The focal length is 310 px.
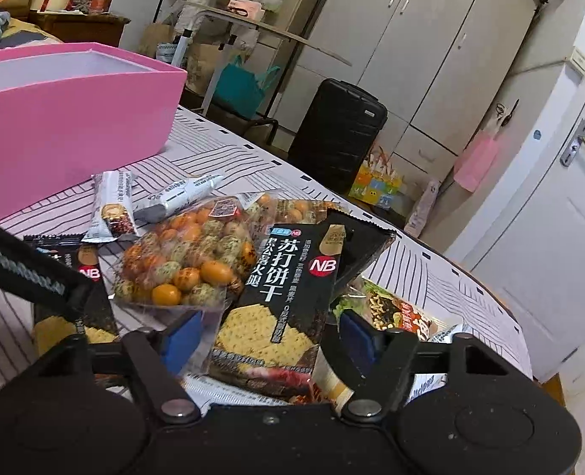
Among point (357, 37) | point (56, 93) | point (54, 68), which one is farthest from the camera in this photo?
point (357, 37)

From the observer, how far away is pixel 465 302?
1.269 feet

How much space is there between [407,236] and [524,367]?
283 millimetres

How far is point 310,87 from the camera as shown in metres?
1.605

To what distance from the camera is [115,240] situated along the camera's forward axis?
0.221 m

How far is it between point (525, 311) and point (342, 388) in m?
1.417

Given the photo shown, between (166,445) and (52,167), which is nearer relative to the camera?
(166,445)

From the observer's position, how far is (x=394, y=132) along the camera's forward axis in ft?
5.357

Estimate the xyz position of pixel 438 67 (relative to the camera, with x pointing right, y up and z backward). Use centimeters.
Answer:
(79.5, 90.8, -138.6)

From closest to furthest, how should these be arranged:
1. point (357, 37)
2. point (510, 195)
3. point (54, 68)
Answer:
point (54, 68) → point (510, 195) → point (357, 37)

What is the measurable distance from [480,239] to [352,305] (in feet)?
3.769

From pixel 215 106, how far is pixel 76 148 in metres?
1.371

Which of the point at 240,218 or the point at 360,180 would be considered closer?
the point at 240,218

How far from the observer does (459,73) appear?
1369 mm

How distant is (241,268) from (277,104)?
1.663m

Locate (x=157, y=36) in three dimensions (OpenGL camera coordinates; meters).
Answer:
(-0.768, 1.192, -1.456)

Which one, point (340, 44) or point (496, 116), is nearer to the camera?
point (496, 116)

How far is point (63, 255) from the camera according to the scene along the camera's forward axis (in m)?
0.179

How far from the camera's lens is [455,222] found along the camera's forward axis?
4.122 ft

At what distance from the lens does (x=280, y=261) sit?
0.641 feet

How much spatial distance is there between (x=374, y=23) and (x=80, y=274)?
1782 mm

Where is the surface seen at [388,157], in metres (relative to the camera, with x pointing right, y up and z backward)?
(0.551, 0.452, -1.704)

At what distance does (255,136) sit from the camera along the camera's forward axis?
5.635 feet
